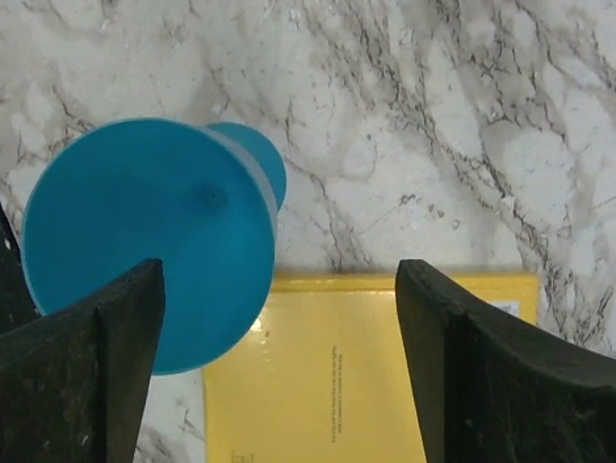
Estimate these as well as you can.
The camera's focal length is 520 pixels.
Which is nearer to us in this shot, point column 143, row 366 or point column 359, row 324? Answer in JSON.
=> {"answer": "point column 143, row 366"}
What depth would a depth sensor at the camera report for point column 290, row 96? Give it in millimeters. Answer in JSON.
=> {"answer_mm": 314}
Need depth of point column 216, row 73 from the camera. Give it in millimeters. Answer in JSON.
=> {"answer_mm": 309}
So how far away from us is point column 12, row 293 in this picture? Give it in millimeters. Answer in JSON.
=> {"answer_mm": 340}
What depth would a depth sensor at the camera report for point column 604, row 332? Give it in millimeters. Answer in JSON.
=> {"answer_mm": 353}
For the log: distance between point column 604, row 332 and point column 12, row 293? Give it in millimeters. Answer in JSON.
=> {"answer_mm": 398}
